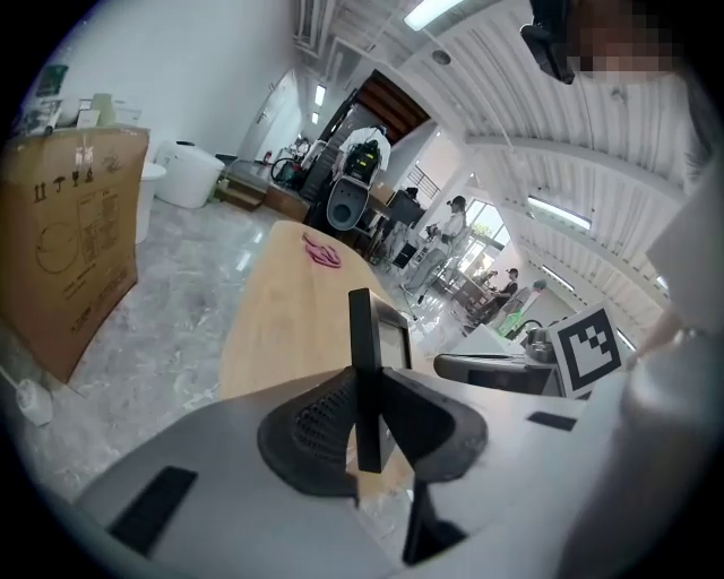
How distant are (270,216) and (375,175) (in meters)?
1.353

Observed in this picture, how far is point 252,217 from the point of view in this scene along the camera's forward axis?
1578 mm

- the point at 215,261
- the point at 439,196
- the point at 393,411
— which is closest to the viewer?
the point at 393,411

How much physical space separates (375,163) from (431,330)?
5.992 feet

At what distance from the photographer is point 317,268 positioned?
549 millimetres

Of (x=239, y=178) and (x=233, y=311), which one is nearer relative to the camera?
(x=233, y=311)

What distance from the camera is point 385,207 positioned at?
2.092 metres

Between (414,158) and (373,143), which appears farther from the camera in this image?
(414,158)

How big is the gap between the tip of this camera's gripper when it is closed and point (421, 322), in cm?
193.9

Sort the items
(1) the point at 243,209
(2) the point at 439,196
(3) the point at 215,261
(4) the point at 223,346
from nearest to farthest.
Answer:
(4) the point at 223,346 < (3) the point at 215,261 < (1) the point at 243,209 < (2) the point at 439,196

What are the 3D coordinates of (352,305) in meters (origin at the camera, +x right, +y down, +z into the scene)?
(-0.007, 0.012, 0.108)

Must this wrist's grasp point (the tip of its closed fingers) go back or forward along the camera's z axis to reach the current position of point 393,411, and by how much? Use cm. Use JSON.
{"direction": "back", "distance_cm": 3.0}

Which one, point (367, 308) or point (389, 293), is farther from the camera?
point (389, 293)

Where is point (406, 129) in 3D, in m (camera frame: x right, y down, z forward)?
(0.794, -2.925, 2.463)

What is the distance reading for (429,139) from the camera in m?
2.235

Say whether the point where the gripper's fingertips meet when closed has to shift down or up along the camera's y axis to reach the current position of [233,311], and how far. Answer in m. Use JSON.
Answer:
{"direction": "down", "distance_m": 0.067}

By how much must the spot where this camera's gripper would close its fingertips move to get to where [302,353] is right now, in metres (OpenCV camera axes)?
(-0.113, 0.062, 0.164)

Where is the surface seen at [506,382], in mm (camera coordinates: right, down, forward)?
(133, 90, 120)

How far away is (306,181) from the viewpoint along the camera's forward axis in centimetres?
221.9

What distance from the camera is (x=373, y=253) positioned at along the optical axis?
106.49 inches

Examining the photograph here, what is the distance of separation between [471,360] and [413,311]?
194.3 centimetres

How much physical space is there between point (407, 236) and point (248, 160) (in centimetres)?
365.7

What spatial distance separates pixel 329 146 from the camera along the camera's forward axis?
79.55 inches

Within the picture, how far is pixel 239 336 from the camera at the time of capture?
225 mm

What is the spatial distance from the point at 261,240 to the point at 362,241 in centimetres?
172.9

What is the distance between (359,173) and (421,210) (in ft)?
6.783

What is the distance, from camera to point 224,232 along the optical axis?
3.623ft
